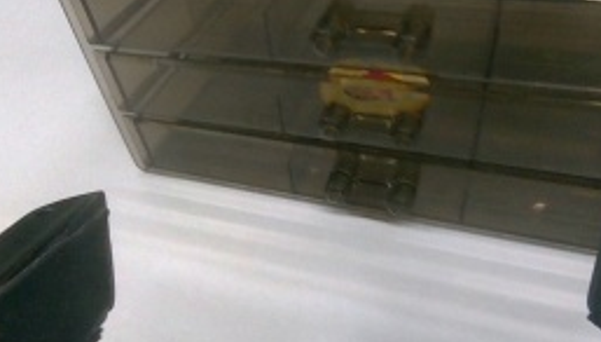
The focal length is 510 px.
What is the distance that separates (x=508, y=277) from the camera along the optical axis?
187 millimetres

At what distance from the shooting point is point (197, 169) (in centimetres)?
23.4

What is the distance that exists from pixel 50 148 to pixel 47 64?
9.2 centimetres

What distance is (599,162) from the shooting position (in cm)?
16.3

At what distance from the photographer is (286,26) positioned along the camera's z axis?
0.166 metres

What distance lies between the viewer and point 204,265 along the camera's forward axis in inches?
8.14

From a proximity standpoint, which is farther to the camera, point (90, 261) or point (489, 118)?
point (489, 118)

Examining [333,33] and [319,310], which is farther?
[319,310]

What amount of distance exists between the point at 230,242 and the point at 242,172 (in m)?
0.032

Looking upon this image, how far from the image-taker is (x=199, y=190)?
0.776 feet

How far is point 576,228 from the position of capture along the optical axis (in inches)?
7.25

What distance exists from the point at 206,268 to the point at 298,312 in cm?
4.4

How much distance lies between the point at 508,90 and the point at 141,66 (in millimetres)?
135

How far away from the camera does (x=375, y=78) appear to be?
169mm

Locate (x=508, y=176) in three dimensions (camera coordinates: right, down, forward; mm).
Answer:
(73, 2, 178)

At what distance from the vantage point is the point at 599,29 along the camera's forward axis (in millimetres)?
135

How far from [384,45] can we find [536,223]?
0.304ft

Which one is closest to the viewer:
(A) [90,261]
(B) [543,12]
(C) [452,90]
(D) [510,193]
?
(A) [90,261]

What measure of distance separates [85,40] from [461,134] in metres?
0.147

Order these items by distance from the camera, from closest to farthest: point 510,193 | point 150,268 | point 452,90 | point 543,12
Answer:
point 543,12 → point 452,90 → point 510,193 → point 150,268

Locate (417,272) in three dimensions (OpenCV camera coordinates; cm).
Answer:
(4.5, 3.9, 19.3)

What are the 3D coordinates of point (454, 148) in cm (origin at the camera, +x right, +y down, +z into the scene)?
(5.4, -0.8, 17.8)

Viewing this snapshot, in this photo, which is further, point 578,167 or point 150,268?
point 150,268
